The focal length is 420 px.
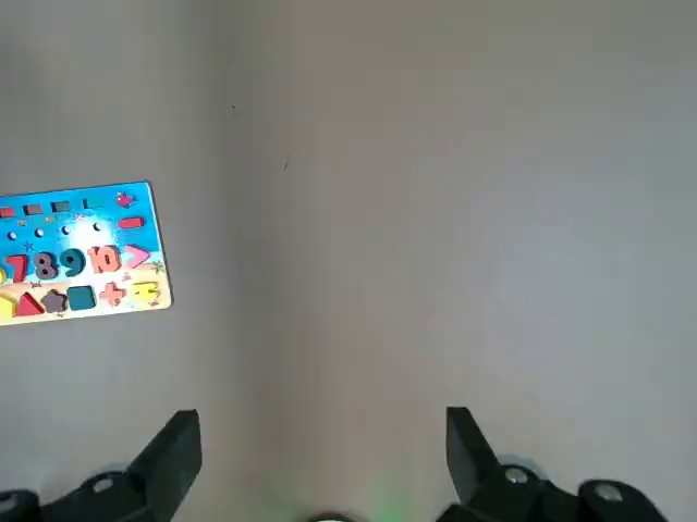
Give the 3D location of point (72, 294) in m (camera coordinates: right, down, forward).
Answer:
(-0.396, 0.045, 0.597)

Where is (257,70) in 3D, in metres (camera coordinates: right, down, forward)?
(-0.120, -0.250, 0.543)

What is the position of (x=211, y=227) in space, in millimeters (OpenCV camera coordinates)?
(-191, -49, 583)

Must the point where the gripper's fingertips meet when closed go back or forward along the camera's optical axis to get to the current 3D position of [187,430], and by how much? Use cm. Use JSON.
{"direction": "back", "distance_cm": 2.6}

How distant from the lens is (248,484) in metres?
0.658

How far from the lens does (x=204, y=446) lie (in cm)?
64.6

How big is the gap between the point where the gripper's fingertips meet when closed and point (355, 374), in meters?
0.480

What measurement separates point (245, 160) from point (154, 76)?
158 millimetres

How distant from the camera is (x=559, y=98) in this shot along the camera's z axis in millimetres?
547

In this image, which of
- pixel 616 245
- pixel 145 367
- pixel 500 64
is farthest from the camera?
pixel 145 367

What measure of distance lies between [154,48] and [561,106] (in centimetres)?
53.4

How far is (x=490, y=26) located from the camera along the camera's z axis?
53.1 cm

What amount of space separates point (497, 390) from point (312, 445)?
0.292m

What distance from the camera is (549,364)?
0.617 metres

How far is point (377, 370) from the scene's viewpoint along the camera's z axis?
2.036 ft

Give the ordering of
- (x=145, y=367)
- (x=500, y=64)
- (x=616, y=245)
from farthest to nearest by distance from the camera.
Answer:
(x=145, y=367), (x=616, y=245), (x=500, y=64)

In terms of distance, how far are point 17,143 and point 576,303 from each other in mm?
803

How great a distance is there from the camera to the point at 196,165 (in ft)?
1.861

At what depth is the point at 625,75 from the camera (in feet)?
1.775

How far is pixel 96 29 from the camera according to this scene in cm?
53.5

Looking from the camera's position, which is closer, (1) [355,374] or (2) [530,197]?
(2) [530,197]

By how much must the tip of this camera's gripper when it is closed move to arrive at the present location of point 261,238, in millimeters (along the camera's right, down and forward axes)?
(-114, -88, 430)

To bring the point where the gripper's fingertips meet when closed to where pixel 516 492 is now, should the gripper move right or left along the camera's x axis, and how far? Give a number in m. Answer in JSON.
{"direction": "right", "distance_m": 0.045}

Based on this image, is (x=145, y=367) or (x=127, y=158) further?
(x=145, y=367)

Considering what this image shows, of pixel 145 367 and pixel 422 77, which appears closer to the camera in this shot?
pixel 422 77

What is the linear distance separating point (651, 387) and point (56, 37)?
958 millimetres

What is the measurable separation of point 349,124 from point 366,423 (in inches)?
17.14
